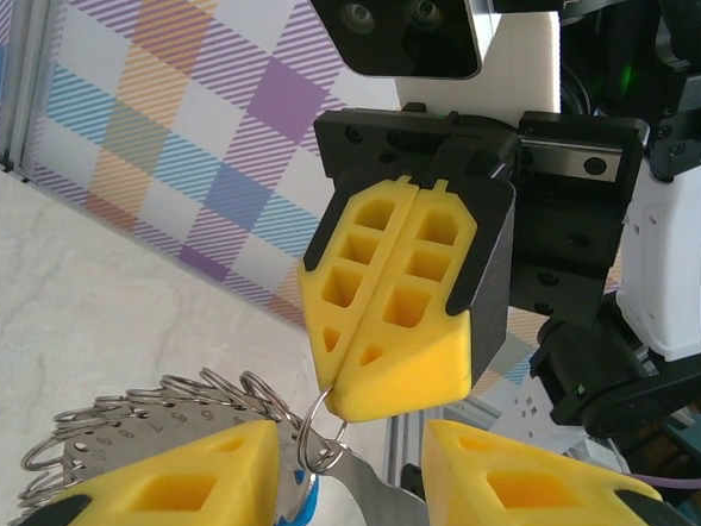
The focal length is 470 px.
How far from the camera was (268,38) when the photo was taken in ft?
2.00

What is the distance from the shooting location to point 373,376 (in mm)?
112

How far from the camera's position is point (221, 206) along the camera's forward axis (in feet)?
2.46

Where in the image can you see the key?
(371,505)

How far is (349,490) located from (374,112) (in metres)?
0.57

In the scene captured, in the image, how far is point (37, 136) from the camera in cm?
72.2

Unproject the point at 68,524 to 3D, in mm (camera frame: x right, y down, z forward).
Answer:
(-35, 32, 57)

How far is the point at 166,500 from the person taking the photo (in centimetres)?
7.1

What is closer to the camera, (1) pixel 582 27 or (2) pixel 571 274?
(2) pixel 571 274

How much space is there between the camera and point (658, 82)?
7.59 inches

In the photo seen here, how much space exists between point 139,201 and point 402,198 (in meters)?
0.73

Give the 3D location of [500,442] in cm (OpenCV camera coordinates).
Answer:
(2.5, 3.0, 7.8)

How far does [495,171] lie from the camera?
0.13m

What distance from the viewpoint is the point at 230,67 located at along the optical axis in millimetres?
634

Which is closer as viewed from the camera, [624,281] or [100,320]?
[624,281]

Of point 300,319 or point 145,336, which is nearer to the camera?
point 145,336

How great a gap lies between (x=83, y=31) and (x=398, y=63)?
26.77 inches

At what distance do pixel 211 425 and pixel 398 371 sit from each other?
50mm
